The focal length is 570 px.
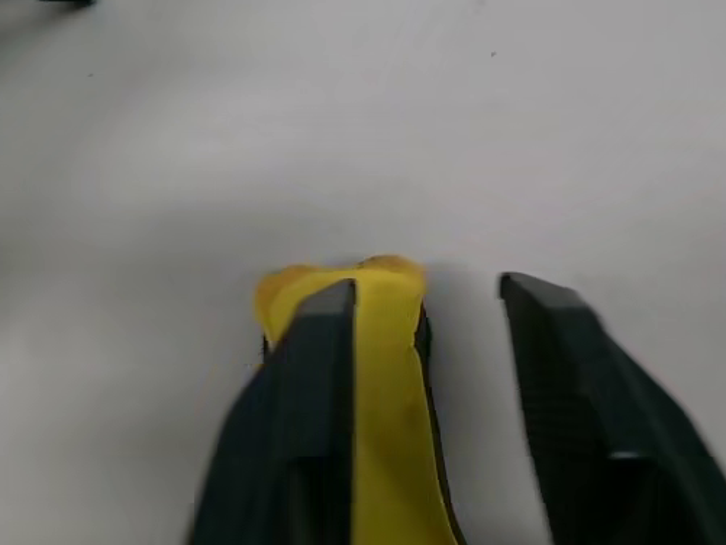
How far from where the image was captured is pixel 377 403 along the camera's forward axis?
110 millimetres

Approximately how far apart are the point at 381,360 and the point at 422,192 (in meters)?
0.053

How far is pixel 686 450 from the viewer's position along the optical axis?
6.5 cm

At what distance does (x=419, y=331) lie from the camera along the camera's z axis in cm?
12.4

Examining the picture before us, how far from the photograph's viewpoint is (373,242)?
0.470 feet

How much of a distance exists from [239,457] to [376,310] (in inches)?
2.12

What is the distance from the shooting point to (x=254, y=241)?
0.475 feet

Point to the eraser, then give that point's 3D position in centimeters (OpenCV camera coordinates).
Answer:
(389, 393), at (0.5, 2.3, 11.1)

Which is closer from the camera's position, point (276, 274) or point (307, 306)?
point (307, 306)

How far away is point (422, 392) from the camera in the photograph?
0.114 metres

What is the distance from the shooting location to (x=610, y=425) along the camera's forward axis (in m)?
0.066

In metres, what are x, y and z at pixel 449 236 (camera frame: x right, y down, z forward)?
(0.022, -0.009, 0.142)

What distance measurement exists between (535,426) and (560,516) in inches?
0.50

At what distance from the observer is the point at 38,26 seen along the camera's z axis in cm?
17.2

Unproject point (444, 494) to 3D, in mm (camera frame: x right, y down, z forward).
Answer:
(16, 45, 117)

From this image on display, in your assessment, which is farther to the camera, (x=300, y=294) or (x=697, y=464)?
(x=300, y=294)

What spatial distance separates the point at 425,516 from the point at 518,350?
0.037 m
